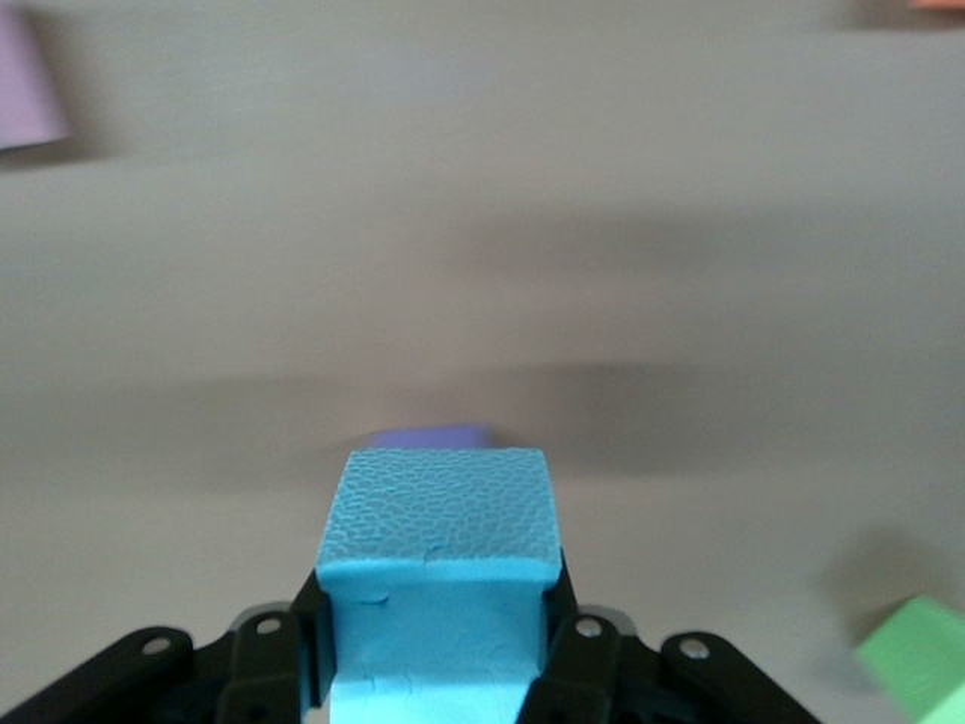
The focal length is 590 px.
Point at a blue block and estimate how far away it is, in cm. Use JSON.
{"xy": [438, 566], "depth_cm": 13.3}
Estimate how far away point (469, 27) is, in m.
0.273
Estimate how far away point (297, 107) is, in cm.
28.3
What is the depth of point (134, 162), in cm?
29.0
